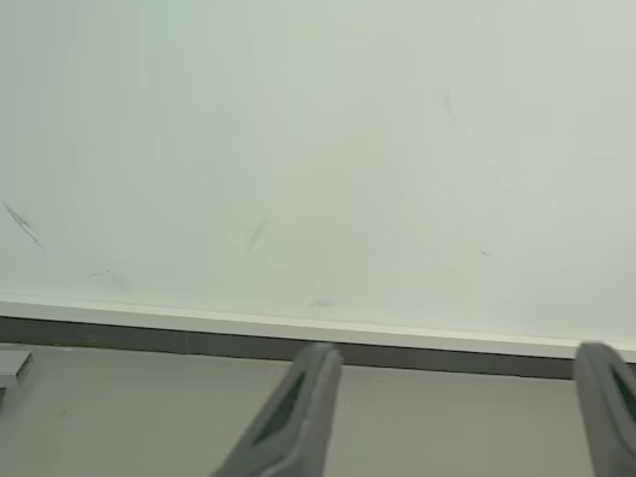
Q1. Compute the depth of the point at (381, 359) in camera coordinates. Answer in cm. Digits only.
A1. 82.2

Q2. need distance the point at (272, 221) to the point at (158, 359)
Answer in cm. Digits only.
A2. 26.1

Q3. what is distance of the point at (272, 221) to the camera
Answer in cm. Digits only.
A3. 74.4

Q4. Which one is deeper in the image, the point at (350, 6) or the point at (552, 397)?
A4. point at (552, 397)

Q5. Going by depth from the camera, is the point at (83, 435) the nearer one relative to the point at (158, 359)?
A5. Yes.

